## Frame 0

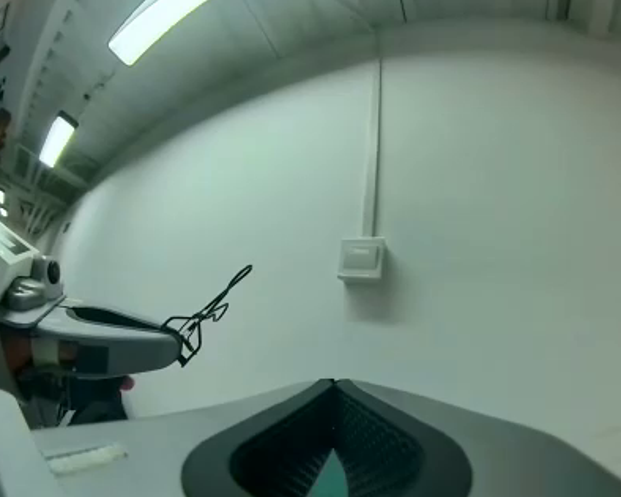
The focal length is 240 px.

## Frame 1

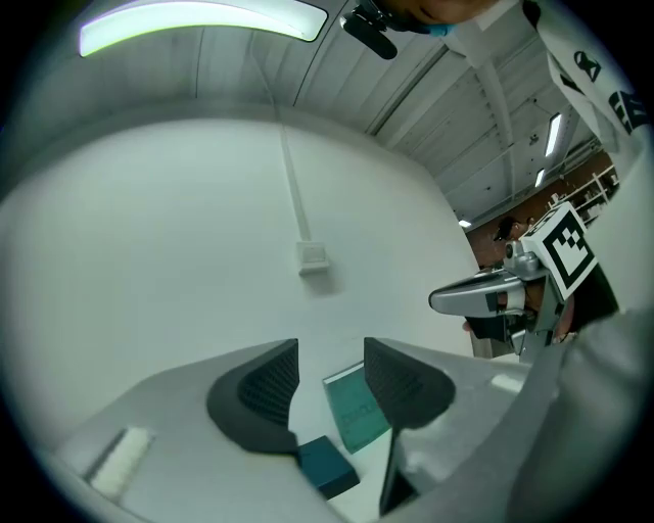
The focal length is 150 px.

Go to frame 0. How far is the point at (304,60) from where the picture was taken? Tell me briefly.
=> Approximately 1018 millimetres.
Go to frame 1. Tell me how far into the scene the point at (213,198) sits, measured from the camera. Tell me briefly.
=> Depth: 386 millimetres.
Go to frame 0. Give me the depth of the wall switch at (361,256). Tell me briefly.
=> Roughly 438 millimetres.
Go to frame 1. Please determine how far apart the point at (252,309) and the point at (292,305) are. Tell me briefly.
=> Straight line: 104 millimetres.
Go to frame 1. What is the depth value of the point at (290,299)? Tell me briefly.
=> Approximately 394 millimetres.
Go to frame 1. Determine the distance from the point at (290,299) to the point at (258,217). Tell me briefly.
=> approx 260 millimetres
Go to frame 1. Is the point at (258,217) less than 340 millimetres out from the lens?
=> no
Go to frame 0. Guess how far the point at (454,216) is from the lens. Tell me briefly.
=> Somewhere near 428 millimetres.
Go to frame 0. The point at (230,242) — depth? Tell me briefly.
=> Roughly 683 millimetres.
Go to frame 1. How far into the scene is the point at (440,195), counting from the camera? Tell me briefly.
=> 1507 millimetres from the camera.
